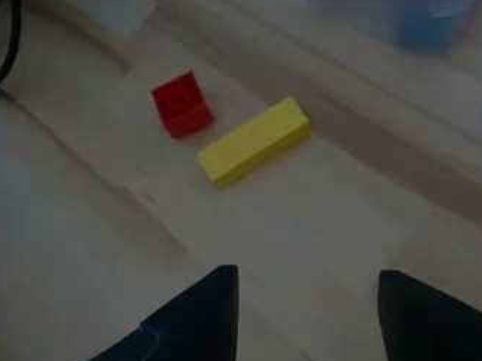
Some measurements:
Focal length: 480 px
> If a spotlight sweeping sideways lit the red block located at (184, 111) first and then the yellow bar, which way was it moving, right or left?
a. right b. left
a.
> From the camera's view, which of left or right makes the statement 'the yellow bar lies to the ___ of the red block located at (184, 111)' true?
a. left b. right
b.
